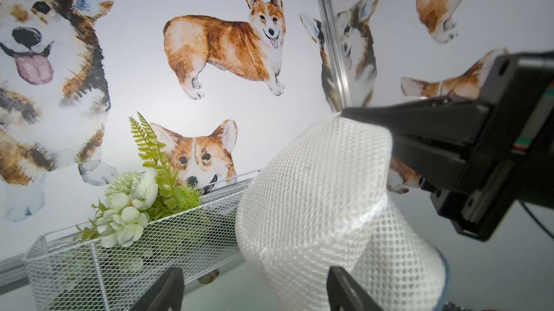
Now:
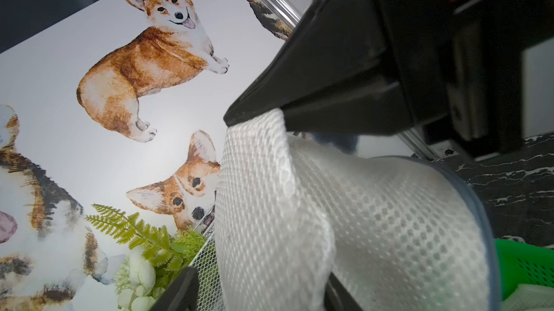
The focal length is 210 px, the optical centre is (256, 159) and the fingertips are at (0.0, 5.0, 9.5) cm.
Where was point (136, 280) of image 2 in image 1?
[140, 193]
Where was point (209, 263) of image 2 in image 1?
[191, 224]
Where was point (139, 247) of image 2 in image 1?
[154, 170]
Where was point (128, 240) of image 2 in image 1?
[147, 158]
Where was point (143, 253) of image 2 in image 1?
[155, 177]
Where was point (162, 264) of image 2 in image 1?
[162, 196]
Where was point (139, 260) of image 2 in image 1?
[151, 179]
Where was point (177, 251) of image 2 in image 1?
[176, 196]
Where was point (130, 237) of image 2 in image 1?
[150, 158]
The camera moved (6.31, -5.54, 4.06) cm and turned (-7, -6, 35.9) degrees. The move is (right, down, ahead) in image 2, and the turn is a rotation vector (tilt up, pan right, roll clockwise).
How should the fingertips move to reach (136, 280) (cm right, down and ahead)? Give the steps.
Match in image 1: (140, 193)
Lens distortion: small
With the camera's turn undone = (140, 193) rotated by (7, 6, -35.9) degrees = (200, 218)
Disparity in x = 200 - 136 = 64 px
Pixels from centre = 200 - 256 = -56 px
Depth = (focal length * move right - pixels from centre * move ahead) / disparity = (210 * 6.31 - (-56) * 4.06) / 64 = (1325.1 - (-227.36)) / 64 = 1552.46 / 64 = 24.3 cm
Right of the camera: about -13.9 cm
Down from the camera: about 13.1 cm
From the fingertips = (right, down, depth) - fingertips = (-13.9, 13.1, 24.3) - (0.0, 5.0, 9.5) = (-13.9, 8.1, 14.8) cm
Between the fingers? no
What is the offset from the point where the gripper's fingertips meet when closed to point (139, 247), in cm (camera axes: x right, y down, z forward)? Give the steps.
Match in image 1: (154, 170)
Lens distortion: small
With the camera's turn undone = (154, 170) rotated by (7, 6, -35.9) degrees = (196, 194)
Disparity in x = 196 - 139 = 57 px
Pixels from centre = 196 - 256 = -60 px
Depth = (focal length * move right - pixels from centre * move ahead) / disparity = (210 * 6.31 - (-60) * 4.06) / 57 = (1325.1 - (-243.6)) / 57 = 1568.7 / 57 = 27.5 cm
Right of the camera: about -15.3 cm
Down from the camera: about 10.9 cm
From the fingertips = (right, down, depth) - fingertips = (-15.3, 10.9, 27.5) - (0.0, 5.0, 9.5) = (-15.3, 5.9, 18.0) cm
Between the fingers? no
